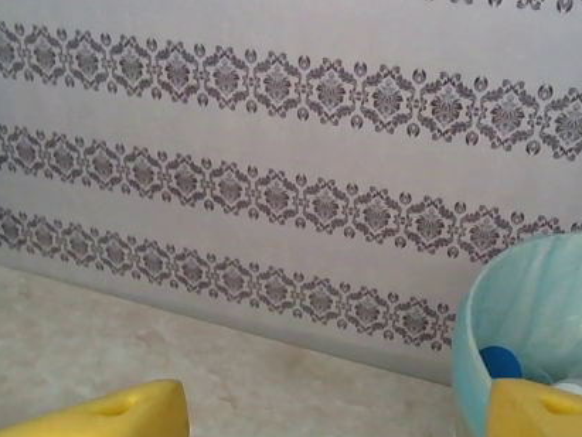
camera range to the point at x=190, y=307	31.0 inches.
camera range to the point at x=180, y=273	30.2 inches.
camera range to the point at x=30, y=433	3.0 inches.
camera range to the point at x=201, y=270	29.6 inches.
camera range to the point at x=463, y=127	21.3 inches.
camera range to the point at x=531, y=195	21.5 inches.
